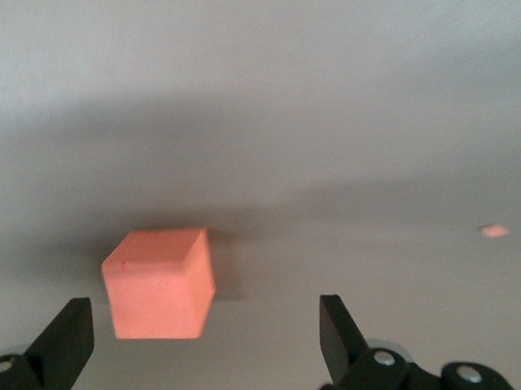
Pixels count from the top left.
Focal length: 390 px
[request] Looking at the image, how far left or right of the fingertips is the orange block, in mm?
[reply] left: 34
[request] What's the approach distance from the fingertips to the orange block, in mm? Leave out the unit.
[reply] 71
